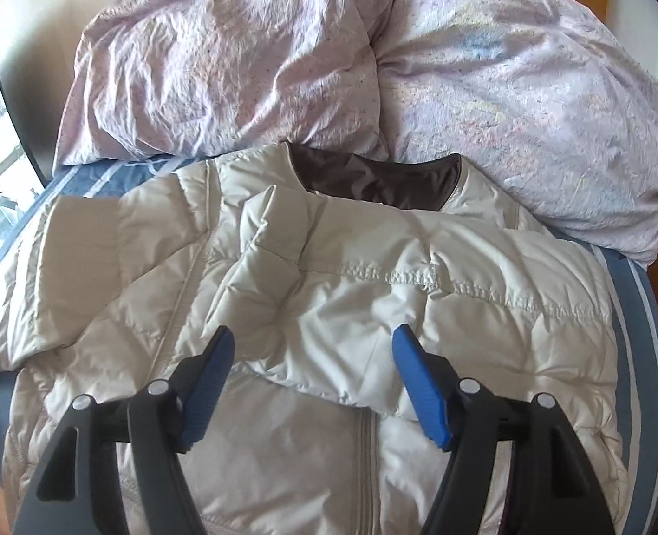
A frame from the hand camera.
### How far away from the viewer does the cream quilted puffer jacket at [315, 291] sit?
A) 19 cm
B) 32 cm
A

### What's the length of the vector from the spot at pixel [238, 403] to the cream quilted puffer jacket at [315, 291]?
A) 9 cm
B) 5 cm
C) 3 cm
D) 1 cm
A

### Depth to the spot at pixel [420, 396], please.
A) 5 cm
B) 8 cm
B

